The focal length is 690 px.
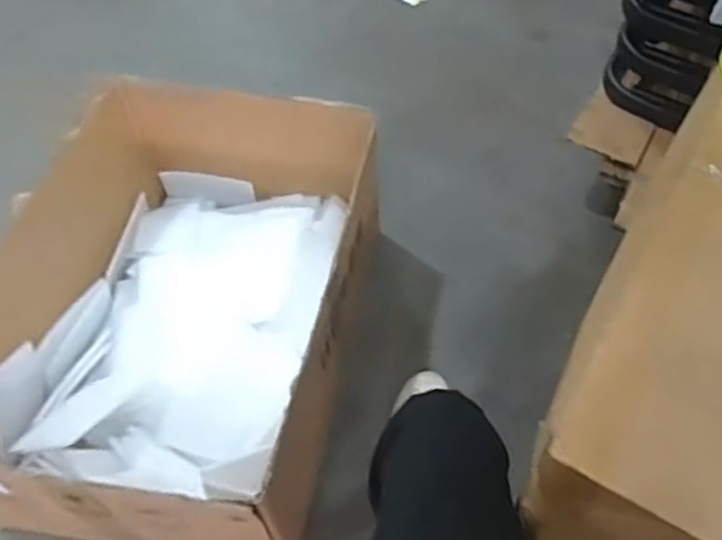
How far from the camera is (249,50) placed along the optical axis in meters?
1.720

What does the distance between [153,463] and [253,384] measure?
0.157 meters

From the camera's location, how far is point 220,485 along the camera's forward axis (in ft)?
2.666

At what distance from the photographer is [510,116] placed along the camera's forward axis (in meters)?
1.127

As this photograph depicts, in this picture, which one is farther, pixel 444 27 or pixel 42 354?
pixel 444 27

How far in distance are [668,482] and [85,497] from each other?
1.873 feet

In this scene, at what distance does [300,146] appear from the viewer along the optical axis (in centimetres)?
104.2

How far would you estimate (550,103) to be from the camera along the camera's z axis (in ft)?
4.213

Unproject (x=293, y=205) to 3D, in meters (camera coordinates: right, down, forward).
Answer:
(-0.102, -0.105, 1.109)

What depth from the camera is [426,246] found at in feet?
3.859

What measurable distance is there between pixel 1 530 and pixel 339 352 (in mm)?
447

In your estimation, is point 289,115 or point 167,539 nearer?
point 167,539

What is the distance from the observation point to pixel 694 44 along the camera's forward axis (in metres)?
0.985

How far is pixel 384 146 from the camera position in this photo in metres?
1.176

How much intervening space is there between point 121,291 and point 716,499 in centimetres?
86.6

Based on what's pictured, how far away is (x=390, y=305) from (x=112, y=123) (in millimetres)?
464

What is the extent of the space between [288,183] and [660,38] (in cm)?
65.2

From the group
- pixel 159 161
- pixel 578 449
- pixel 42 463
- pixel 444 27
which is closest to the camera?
pixel 578 449

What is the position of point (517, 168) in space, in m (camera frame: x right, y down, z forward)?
(0.266, -0.172, 1.134)

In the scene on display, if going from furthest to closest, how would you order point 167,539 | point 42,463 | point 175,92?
point 175,92, point 42,463, point 167,539

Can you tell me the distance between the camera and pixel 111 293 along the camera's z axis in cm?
104.2

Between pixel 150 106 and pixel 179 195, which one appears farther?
pixel 179 195

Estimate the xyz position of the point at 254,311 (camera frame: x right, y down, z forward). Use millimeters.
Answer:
(-143, 53, 1010)
